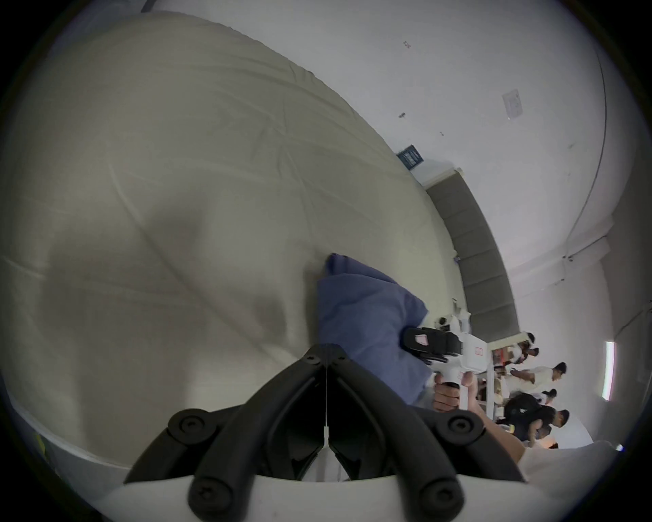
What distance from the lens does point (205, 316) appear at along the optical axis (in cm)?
11.3

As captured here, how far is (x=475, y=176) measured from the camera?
1.164 metres

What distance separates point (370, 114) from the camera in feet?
2.819

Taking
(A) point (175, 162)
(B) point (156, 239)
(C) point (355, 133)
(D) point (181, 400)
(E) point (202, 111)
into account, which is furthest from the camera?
(C) point (355, 133)

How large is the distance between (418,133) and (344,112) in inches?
26.57

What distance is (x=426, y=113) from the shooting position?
807 mm

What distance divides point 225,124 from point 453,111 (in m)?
1.279

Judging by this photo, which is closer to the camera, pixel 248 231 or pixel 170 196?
pixel 170 196

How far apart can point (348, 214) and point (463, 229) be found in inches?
41.29

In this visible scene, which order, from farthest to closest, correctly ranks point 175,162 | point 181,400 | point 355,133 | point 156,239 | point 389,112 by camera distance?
point 389,112 → point 355,133 → point 175,162 → point 156,239 → point 181,400

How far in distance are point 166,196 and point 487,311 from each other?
1.203m

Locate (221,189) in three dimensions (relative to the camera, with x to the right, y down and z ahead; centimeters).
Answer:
(-9.4, -6.5, 15.1)

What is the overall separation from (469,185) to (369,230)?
1.568 meters

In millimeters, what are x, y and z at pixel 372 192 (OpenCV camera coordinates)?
(104, -157, 414)

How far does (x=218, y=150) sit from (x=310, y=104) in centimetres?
34.6

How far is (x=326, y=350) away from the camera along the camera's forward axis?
9.5cm

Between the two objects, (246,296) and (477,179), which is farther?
(477,179)

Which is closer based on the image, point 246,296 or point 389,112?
point 246,296

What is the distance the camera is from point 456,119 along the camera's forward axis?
790 mm

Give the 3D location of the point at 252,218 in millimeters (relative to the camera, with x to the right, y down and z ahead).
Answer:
(-69, -40, 168)

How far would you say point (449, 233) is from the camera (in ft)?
3.425

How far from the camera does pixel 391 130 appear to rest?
94.2 cm

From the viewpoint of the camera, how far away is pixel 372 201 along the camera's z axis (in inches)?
15.45
